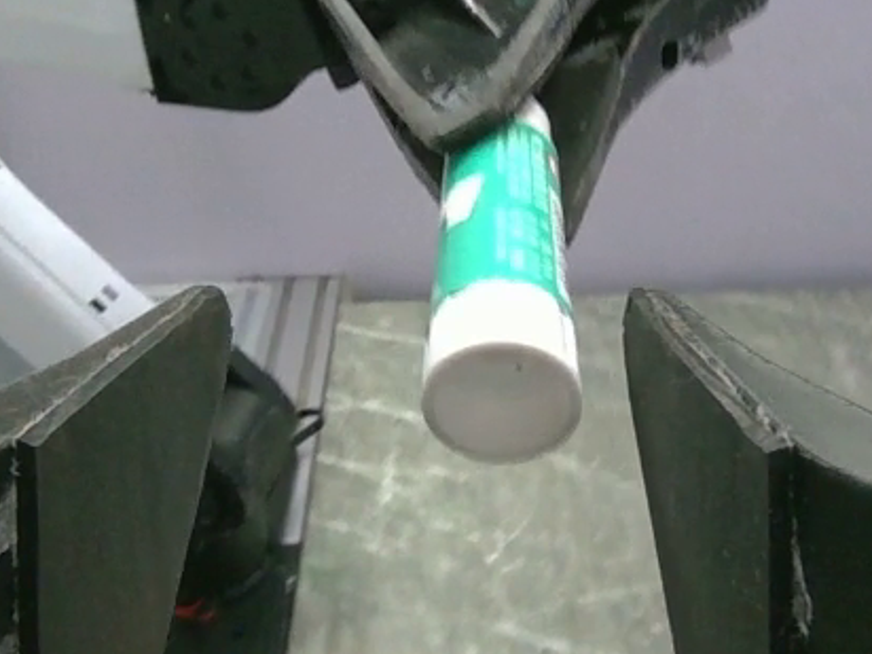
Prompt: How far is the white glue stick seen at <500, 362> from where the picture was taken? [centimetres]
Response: I'd estimate 10.9 centimetres.

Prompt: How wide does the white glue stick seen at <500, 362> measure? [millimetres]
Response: That'd be about 17 millimetres.

